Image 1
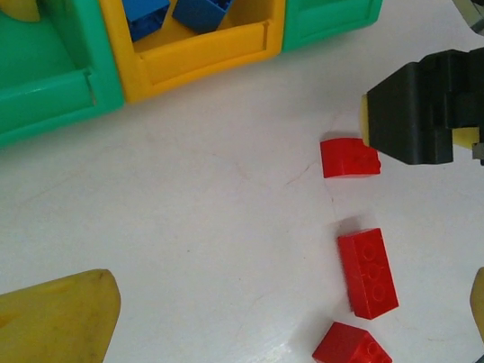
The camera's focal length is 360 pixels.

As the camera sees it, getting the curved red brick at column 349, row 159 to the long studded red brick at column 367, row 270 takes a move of 0.4in to the right, 3.4in down and 0.7in back.
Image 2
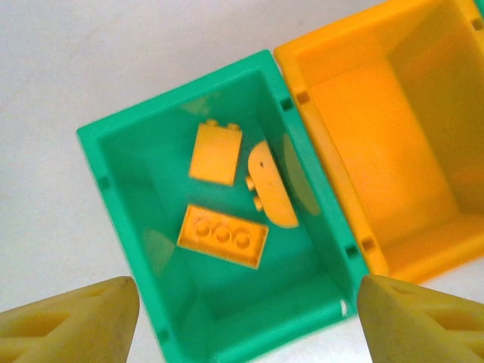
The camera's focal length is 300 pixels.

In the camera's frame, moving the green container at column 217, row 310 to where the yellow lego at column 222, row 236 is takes 0.2in to the right, 2.4in up and 0.3in back.
